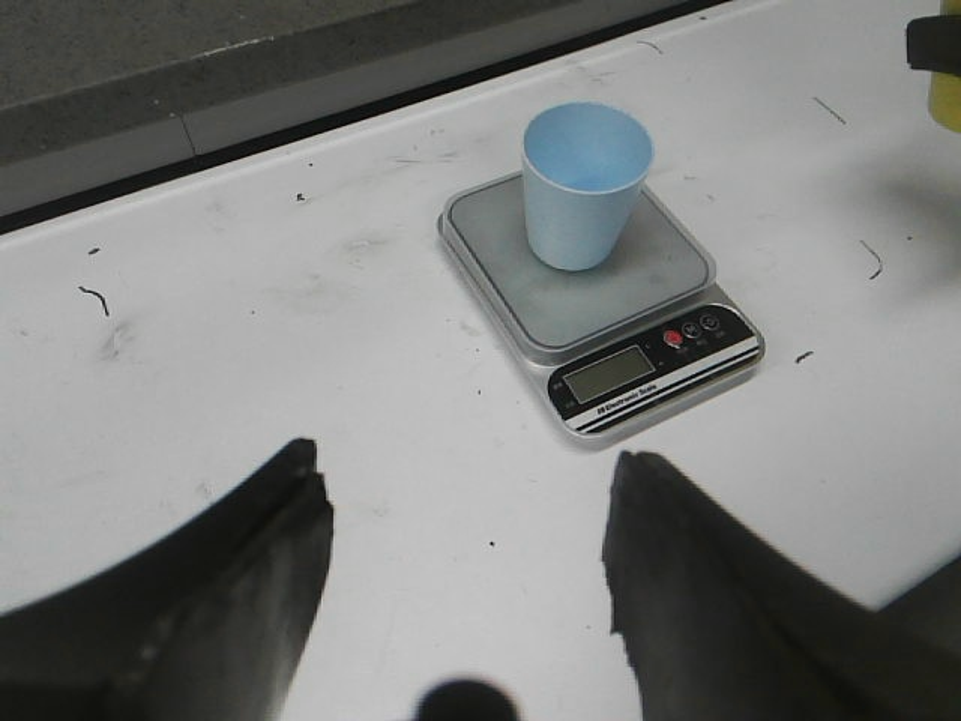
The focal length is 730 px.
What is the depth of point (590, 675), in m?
0.368
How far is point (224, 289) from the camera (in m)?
0.505
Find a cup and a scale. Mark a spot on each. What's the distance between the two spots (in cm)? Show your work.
Cup: pixel (589, 153), depth ≈ 45.9 cm
Scale: pixel (625, 341), depth ≈ 45.7 cm
Gap in the image plane ≈ 11.9 cm
Depth gap = 45.9 - 45.7 = 0.2 cm
Distance = sqrt(gap in the image plane^2 + depth gap^2) = sqrt(11.9^2 + 0.2^2) = 11.9 cm
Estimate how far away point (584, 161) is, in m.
0.463
